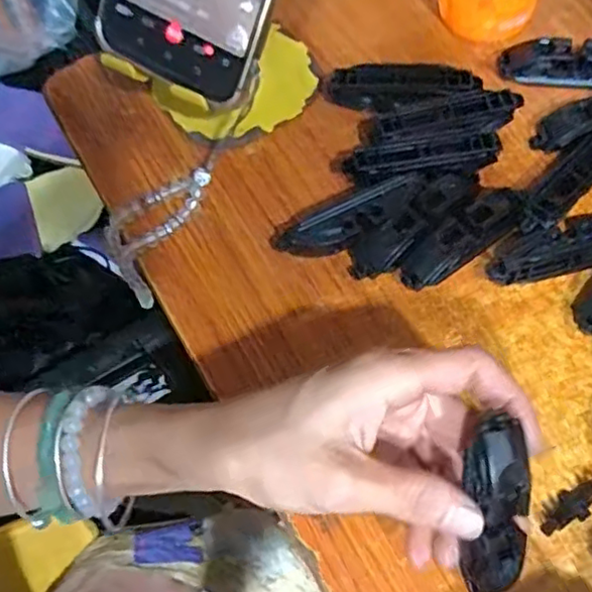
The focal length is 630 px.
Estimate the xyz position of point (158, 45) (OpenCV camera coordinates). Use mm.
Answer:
(-65, -117, 327)

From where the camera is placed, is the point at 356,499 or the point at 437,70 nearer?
the point at 356,499

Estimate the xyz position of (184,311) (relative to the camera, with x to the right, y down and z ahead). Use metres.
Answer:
(-0.056, 0.010, 0.326)

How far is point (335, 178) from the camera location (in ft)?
1.17

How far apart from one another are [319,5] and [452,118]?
0.448 feet

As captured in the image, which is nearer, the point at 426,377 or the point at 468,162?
the point at 426,377

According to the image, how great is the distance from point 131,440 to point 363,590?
0.12 metres

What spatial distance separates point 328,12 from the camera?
0.43m

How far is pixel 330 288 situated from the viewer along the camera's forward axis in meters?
0.32

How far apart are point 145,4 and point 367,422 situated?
228mm

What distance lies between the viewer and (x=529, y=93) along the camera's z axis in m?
0.37

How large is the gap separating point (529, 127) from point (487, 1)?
0.07 metres

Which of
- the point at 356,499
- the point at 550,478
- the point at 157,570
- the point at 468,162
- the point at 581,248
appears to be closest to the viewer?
the point at 356,499

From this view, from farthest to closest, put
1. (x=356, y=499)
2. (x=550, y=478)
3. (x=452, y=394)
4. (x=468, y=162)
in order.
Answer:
(x=468, y=162) > (x=550, y=478) > (x=452, y=394) > (x=356, y=499)

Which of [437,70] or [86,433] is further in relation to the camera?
[437,70]

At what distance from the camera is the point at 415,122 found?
347mm

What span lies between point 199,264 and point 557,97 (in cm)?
22.3

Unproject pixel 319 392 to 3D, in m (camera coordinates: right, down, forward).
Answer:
(0.009, 0.036, 0.221)

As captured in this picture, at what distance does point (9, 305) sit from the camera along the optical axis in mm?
700

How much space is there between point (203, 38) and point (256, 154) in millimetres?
68

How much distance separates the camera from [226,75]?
0.32 m

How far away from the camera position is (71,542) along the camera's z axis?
1.530 ft

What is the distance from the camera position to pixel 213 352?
31.1 centimetres
